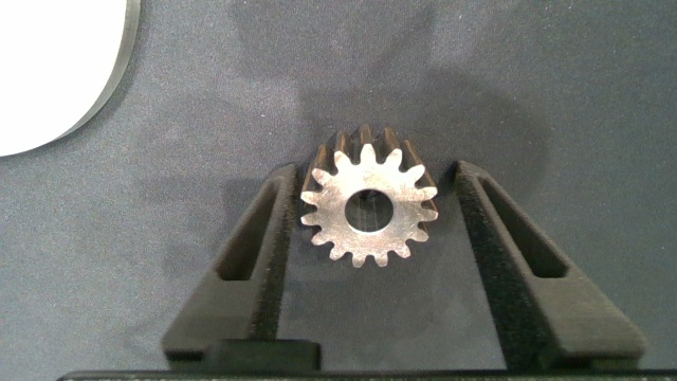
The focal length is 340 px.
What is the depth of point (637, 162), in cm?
12.2
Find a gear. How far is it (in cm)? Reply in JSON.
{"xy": [374, 206], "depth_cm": 12.0}
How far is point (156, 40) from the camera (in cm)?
10.9
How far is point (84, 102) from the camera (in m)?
0.110
